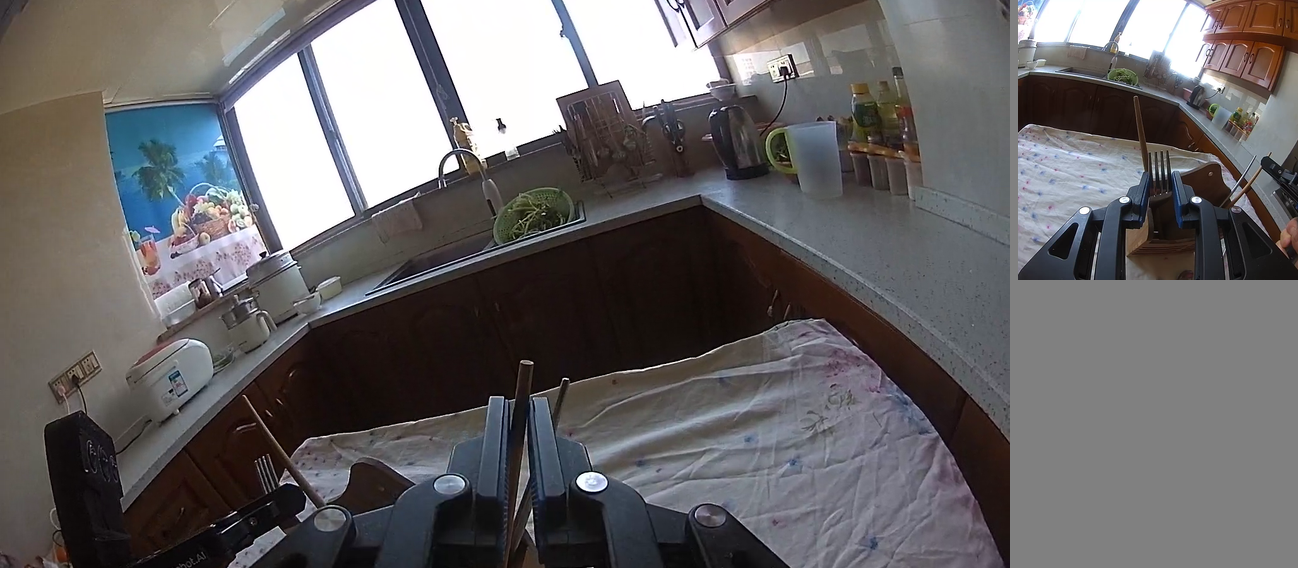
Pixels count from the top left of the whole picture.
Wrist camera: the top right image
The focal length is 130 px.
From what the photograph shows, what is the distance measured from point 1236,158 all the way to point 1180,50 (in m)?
1.643

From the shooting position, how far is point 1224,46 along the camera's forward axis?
1.020 meters

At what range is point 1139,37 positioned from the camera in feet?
4.289

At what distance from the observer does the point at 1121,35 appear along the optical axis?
1.205 meters

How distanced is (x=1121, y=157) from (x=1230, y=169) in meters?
0.524

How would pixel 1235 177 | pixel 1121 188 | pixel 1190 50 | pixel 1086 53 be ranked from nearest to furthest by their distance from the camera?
1. pixel 1121 188
2. pixel 1235 177
3. pixel 1086 53
4. pixel 1190 50

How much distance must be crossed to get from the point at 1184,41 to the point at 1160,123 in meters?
1.295

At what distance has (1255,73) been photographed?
2.369ft

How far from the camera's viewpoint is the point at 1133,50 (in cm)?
138.7

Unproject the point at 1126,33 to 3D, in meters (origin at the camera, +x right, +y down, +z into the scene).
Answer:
(-0.392, -1.337, 1.230)

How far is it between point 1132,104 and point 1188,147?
0.567 metres

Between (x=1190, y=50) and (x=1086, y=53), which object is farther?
(x=1190, y=50)

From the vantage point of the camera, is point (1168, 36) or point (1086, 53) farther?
point (1168, 36)

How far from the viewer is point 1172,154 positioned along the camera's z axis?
17.96 inches

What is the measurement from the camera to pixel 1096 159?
320 mm

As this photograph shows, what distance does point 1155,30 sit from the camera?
129.4 centimetres

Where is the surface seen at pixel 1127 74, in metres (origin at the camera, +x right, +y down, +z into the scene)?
(-0.301, -0.641, 1.176)
